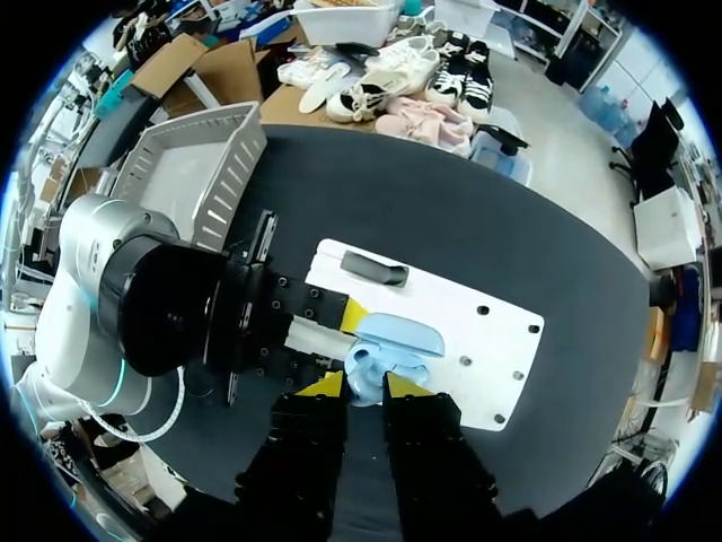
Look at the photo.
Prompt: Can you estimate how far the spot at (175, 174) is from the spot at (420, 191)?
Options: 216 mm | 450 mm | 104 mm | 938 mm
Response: 450 mm

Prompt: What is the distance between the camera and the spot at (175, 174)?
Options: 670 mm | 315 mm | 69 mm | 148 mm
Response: 315 mm

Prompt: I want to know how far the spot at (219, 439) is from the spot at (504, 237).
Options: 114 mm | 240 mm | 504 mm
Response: 504 mm

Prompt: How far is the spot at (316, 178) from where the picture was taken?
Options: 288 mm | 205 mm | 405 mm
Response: 288 mm

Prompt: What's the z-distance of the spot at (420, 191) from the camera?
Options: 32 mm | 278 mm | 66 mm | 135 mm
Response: 278 mm

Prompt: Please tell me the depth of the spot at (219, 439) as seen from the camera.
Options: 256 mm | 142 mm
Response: 256 mm

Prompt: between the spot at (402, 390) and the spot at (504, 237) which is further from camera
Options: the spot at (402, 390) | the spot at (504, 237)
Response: the spot at (504, 237)

